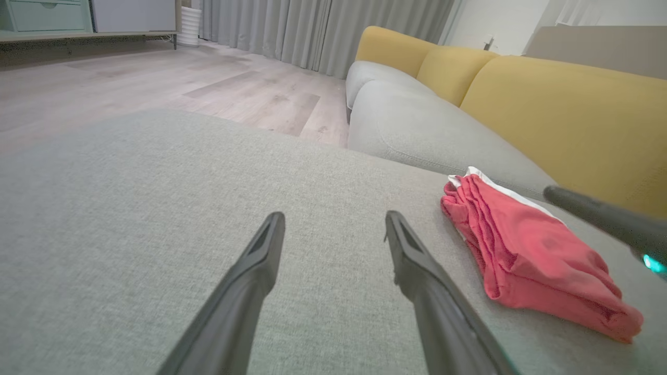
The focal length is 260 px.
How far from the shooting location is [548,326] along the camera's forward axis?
19.3 cm

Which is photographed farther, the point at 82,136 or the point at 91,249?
the point at 82,136

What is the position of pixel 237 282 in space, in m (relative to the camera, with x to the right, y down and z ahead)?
(-0.026, 0.023, 0.070)

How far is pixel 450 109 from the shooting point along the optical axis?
1.11 metres

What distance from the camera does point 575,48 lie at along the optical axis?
3.827ft

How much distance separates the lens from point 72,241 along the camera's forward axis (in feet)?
0.53

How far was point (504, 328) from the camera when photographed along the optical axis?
0.18 meters

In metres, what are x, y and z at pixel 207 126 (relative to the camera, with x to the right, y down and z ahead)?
(-0.177, -0.102, 0.358)

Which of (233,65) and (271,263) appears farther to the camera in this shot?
(233,65)

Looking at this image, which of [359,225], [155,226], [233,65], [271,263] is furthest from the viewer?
[233,65]

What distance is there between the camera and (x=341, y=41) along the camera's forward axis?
3199 millimetres

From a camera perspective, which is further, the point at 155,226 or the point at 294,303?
the point at 155,226

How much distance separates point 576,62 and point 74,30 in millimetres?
2728

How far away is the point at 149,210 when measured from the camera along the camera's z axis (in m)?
0.20

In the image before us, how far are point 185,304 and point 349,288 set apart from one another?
10.3 cm

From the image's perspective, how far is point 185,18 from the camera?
8.043 feet

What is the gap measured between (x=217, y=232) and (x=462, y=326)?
179 mm

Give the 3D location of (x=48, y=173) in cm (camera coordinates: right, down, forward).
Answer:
(-24.8, -2.3, 21.0)

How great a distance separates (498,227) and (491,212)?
2.0cm

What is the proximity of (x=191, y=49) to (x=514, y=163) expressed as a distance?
3.08m

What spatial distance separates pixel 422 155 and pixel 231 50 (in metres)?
3.31

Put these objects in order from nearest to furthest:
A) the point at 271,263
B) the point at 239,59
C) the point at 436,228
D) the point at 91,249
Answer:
the point at 271,263, the point at 91,249, the point at 436,228, the point at 239,59

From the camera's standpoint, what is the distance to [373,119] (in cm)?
80.3
